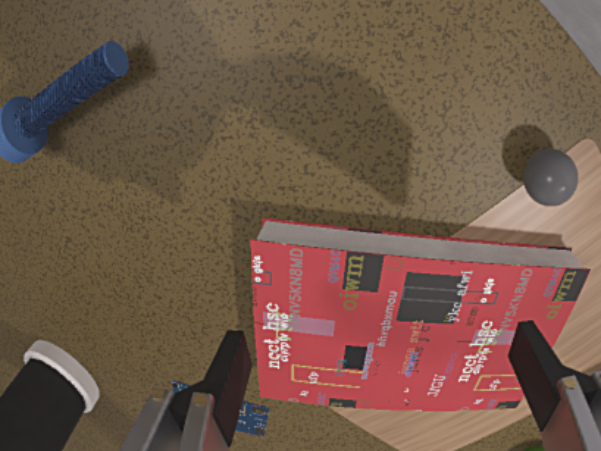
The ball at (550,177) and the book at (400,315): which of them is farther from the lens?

book

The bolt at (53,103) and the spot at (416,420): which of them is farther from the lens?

spot at (416,420)

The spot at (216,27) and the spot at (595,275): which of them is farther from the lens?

spot at (595,275)

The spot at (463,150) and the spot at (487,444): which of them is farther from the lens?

spot at (487,444)

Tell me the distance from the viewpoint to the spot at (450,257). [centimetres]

17.9

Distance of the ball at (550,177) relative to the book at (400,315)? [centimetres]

10.5

